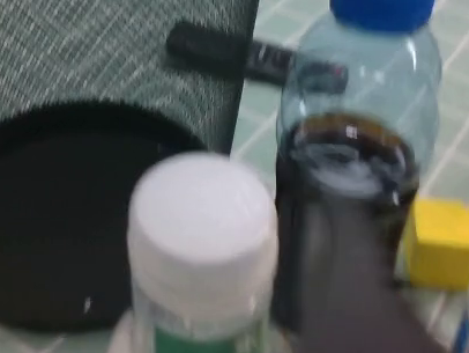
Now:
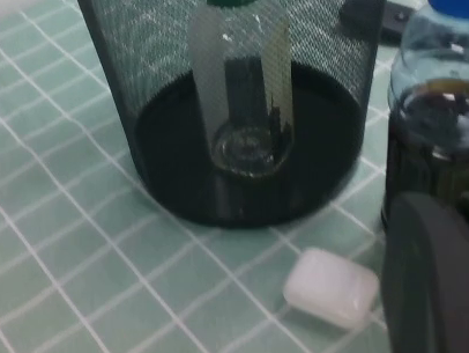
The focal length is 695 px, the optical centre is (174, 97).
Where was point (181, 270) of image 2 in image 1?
out of view
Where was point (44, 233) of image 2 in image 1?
out of view
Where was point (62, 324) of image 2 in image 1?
out of view
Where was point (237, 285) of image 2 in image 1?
out of view
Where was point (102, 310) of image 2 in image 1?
out of view
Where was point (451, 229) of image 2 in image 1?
on the gripper
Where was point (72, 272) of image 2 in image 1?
out of view
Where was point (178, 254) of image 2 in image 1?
out of view
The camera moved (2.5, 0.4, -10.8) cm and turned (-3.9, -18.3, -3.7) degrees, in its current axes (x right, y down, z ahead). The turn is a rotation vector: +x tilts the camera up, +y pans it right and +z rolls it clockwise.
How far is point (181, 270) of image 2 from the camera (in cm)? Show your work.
Match in image 1: out of view, so can't triangulate
Depth by eye ~ 47.9 cm
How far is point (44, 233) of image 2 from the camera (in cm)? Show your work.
Match in image 1: out of view, so can't triangulate
Depth by eye ~ 52.4 cm
